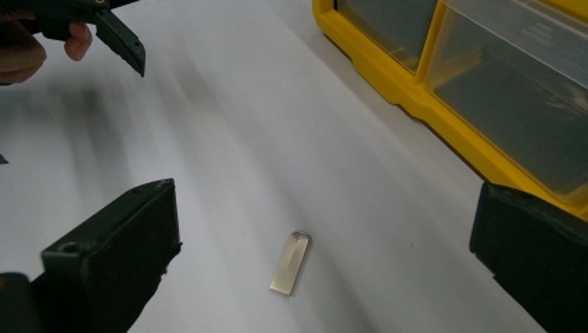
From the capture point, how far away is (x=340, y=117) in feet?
0.797

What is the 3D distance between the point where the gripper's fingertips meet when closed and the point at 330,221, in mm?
88

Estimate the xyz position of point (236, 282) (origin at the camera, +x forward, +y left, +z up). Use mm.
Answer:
(179, 34, -69)

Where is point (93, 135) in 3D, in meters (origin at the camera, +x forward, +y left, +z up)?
(0.259, 0.173, 0.027)

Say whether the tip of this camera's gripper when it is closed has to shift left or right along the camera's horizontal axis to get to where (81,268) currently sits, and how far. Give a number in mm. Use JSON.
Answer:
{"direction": "left", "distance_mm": 47}

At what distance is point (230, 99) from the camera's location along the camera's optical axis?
26.7cm

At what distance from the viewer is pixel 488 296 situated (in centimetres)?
16.2

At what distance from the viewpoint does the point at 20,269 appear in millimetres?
197

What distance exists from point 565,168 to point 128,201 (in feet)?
0.641

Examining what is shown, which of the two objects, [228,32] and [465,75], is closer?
[465,75]

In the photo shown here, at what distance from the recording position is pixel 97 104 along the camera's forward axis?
28.0 centimetres

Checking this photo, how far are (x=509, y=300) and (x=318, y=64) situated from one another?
22.6 centimetres

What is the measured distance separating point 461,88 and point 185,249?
0.204 metres

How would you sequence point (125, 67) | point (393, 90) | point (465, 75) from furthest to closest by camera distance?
point (125, 67) → point (393, 90) → point (465, 75)

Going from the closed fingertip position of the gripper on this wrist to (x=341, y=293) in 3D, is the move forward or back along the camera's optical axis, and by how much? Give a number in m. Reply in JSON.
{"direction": "forward", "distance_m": 0.058}

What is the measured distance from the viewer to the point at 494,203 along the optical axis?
0.080 meters

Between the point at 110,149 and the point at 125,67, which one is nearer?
the point at 110,149

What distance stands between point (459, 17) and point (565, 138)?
0.082 m

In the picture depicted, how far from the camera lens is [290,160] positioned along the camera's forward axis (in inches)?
8.83

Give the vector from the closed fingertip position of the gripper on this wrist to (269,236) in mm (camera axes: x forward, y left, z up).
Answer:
(81, 24, -38)

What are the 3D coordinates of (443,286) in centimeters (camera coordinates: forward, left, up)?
(16.7, -8.3, -6.7)

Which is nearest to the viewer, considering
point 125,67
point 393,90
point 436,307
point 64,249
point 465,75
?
point 64,249

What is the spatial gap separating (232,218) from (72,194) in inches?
5.07

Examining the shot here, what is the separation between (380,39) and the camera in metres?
0.242

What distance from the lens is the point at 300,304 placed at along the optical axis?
0.169 meters

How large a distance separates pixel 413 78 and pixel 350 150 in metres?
0.071
